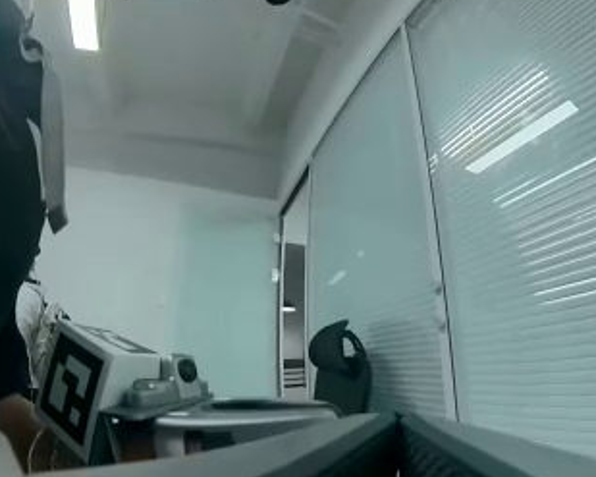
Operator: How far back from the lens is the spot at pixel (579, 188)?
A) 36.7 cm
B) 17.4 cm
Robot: A) 36.7 cm
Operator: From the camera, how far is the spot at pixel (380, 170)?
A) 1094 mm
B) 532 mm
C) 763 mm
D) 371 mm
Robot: A) 1094 mm
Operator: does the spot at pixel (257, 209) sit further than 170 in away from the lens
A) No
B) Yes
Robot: A) No
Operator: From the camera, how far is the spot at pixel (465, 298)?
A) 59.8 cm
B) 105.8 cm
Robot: A) 59.8 cm
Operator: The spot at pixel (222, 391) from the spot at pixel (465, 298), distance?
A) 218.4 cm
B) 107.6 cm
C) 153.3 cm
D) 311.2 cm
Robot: A) 218.4 cm
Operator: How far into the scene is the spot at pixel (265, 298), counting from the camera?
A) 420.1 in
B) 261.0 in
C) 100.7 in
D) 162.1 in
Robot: C) 100.7 in
